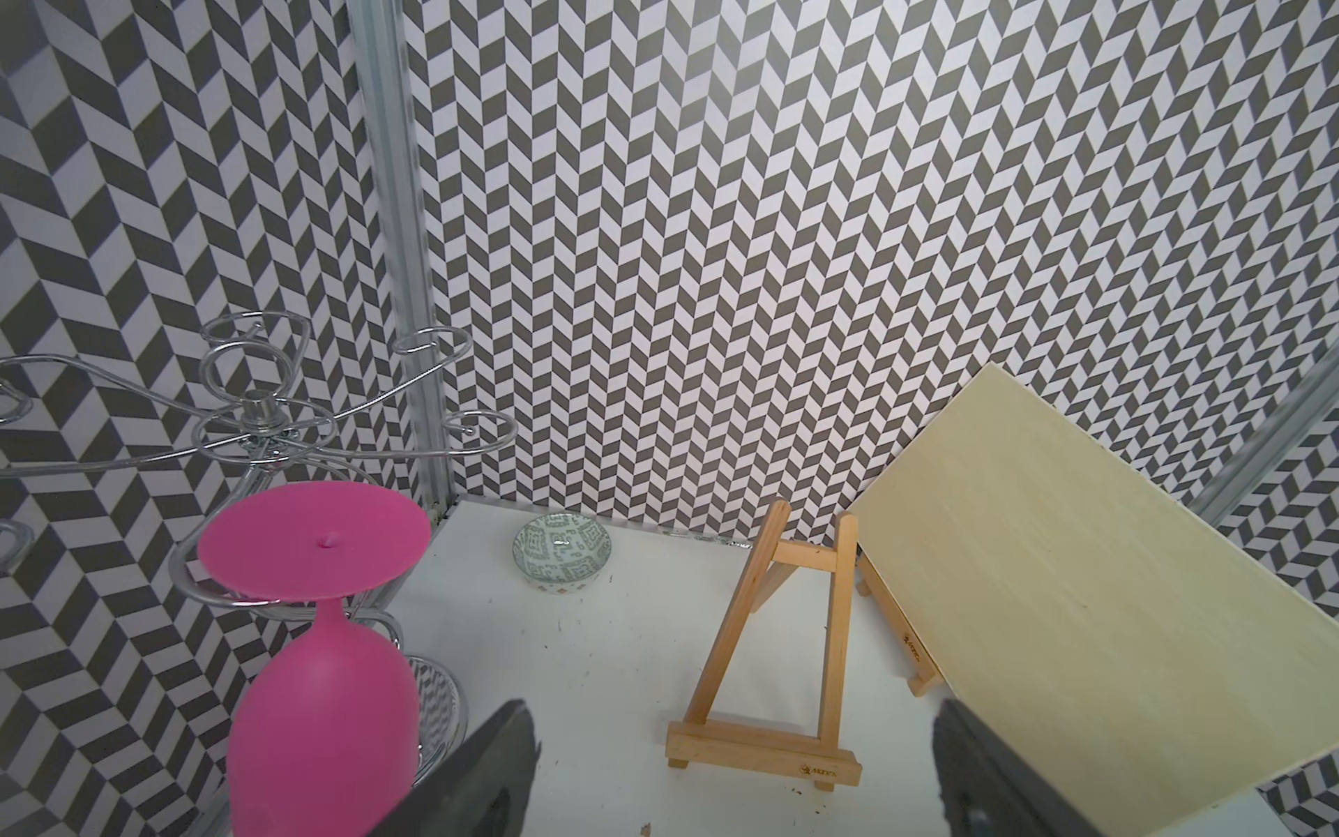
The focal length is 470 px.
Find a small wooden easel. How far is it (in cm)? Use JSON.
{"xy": [761, 755], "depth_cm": 44.8}
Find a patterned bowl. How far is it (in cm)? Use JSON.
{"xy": [563, 552], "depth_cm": 64.7}
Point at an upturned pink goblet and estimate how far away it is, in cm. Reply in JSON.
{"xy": [326, 653], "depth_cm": 23.8}
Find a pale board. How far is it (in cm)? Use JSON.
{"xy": [1051, 594], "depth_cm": 48.2}
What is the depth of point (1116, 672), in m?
0.423
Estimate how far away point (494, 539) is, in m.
0.648
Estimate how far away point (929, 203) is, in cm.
53.1
